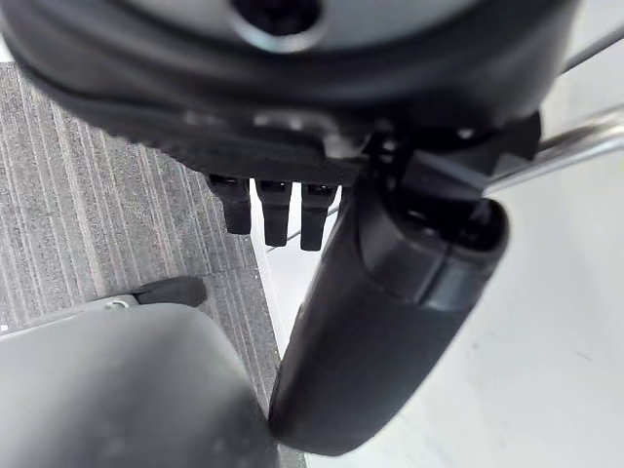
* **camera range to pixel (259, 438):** 0.088 metres
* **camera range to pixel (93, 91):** 0.048 metres
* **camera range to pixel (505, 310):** 0.121 metres
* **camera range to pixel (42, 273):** 0.488 metres
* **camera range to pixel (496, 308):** 0.125 metres
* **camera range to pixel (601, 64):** 0.073 metres
